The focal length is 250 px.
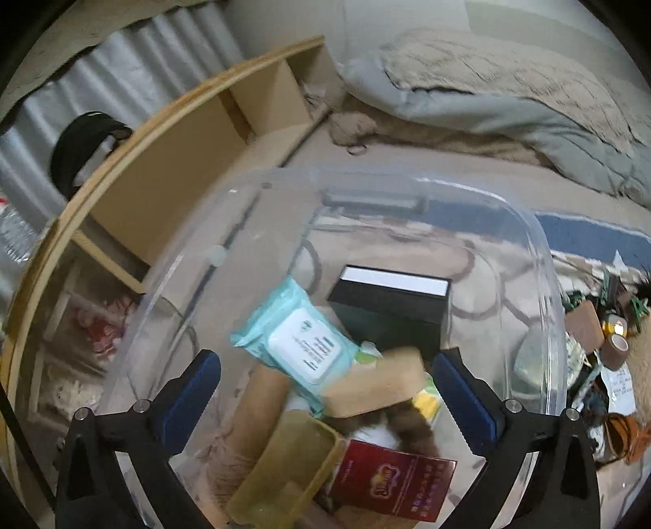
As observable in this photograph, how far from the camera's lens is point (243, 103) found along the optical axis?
67.7 centimetres

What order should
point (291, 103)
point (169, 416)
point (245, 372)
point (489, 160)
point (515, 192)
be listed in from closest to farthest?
point (169, 416) → point (245, 372) → point (515, 192) → point (489, 160) → point (291, 103)

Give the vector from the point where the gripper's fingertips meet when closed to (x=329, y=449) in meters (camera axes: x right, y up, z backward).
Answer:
(0.001, -0.099, -0.040)

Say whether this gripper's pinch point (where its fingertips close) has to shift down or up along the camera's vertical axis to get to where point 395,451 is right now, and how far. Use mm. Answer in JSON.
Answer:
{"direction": "down", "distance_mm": 92}

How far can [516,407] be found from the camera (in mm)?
61

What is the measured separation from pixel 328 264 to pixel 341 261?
19 mm

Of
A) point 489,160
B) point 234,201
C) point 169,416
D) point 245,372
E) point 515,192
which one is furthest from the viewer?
point 489,160

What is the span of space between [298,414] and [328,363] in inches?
3.58

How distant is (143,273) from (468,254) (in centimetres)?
74.0

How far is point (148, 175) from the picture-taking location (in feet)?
1.634

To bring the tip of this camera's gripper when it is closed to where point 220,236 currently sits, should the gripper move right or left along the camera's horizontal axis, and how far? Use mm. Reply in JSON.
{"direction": "left", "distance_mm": 95}

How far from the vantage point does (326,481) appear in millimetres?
155

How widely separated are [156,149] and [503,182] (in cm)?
84.1

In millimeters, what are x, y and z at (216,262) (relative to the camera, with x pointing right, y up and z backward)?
(-97, 15, -204)

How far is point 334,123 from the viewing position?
56.8 centimetres

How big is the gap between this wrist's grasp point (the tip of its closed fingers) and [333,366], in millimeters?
145

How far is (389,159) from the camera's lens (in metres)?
0.521

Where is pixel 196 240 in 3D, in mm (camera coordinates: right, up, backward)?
(-108, 33, -187)

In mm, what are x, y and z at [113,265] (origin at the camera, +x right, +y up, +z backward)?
(-334, 23, -287)

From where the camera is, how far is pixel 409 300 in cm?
21.5

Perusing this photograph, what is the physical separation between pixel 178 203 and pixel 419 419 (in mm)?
737

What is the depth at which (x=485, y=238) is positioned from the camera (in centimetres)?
31.0

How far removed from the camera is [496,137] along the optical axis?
1.330ft

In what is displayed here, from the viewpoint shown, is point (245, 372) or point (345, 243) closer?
point (245, 372)

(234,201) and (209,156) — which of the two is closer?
(234,201)

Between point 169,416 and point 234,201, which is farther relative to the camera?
point 234,201

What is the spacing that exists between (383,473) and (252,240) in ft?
0.763
